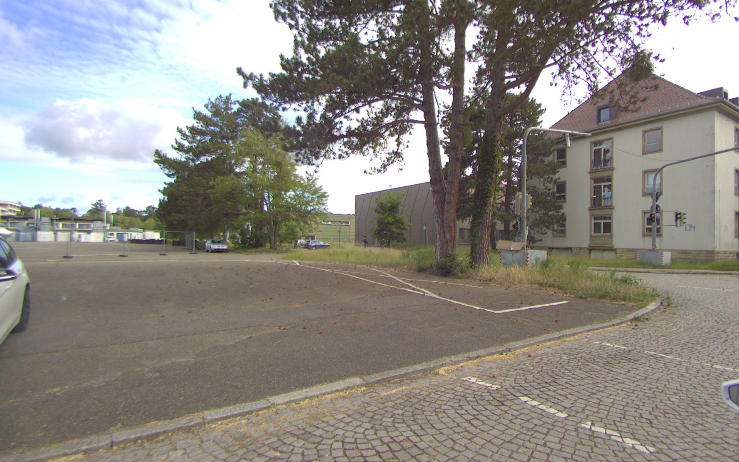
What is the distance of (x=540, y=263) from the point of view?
1457 centimetres

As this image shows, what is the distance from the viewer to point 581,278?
39.5 ft

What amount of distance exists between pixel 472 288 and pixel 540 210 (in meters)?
30.1

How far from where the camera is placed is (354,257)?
2003 cm

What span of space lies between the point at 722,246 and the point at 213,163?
4978cm

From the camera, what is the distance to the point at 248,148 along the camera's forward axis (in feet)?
145

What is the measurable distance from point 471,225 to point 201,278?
9754 millimetres

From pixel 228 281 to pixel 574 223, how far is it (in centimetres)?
3734

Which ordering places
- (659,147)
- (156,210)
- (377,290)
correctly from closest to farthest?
(377,290) < (659,147) < (156,210)

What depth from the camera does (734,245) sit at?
1285 inches

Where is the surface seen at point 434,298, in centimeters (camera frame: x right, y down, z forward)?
(145, 143, 876)

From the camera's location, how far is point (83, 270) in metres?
11.8

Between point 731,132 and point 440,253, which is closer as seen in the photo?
point 440,253

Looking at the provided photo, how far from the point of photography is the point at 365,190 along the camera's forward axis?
239ft

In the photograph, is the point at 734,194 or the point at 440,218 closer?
the point at 440,218

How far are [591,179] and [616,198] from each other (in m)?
3.26

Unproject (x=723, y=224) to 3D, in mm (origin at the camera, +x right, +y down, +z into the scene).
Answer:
(28856, -726, 31190)

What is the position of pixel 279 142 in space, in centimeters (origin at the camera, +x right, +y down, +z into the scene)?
(-290, -275, 1183)

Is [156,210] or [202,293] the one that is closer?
[202,293]

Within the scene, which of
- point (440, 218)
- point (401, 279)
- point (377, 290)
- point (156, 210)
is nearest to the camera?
point (377, 290)

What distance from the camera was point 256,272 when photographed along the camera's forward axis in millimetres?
12387

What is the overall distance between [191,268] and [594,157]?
3975 centimetres

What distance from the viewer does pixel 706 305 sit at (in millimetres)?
9095
